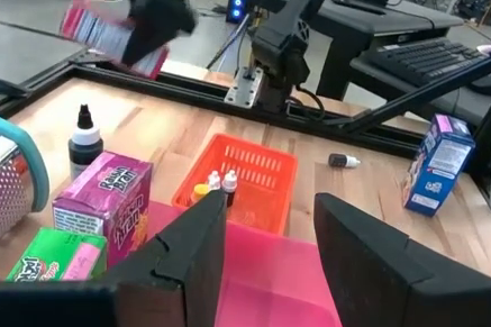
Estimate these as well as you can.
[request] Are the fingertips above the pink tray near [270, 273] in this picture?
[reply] yes
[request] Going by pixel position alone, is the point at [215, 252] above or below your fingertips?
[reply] below
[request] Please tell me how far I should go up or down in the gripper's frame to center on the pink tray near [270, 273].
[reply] down by 18.2 centimetres
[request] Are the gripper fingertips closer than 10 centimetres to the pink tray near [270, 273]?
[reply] no
